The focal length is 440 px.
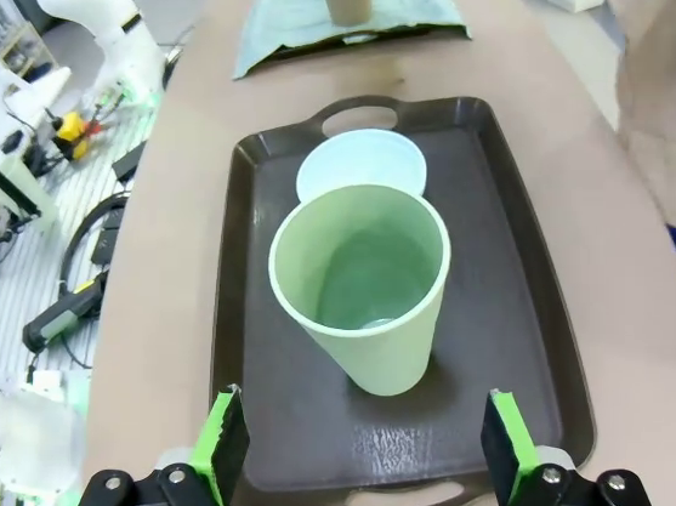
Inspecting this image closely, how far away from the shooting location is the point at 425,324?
0.21 meters

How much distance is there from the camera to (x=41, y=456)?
425mm

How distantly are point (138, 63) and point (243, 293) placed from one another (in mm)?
717

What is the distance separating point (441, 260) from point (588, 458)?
0.616 ft

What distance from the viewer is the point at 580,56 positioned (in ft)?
5.97

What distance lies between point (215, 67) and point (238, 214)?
347 millimetres

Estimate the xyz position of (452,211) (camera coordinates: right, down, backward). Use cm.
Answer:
(10.7, -3.9, -40.2)

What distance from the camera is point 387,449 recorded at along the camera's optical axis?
0.987 feet

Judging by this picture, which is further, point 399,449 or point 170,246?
point 170,246

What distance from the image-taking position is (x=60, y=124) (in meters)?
0.81

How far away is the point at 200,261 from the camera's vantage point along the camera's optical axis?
1.439 ft

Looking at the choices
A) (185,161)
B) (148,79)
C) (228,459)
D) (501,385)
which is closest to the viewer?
(228,459)

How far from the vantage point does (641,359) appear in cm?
29.5

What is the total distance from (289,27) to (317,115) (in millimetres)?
284

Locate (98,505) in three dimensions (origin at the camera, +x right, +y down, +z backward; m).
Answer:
(-0.054, 0.055, -0.076)

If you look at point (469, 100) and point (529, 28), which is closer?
point (469, 100)

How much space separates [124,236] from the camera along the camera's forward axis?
48.6 cm

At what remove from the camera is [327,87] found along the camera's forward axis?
0.55 meters

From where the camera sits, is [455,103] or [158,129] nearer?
[455,103]

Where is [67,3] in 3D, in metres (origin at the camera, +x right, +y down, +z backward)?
(-0.508, -0.471, -0.616)

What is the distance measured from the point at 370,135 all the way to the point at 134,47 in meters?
0.70

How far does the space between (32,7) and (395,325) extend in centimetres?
502.3

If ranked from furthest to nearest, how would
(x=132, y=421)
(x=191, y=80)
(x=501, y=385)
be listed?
1. (x=191, y=80)
2. (x=132, y=421)
3. (x=501, y=385)
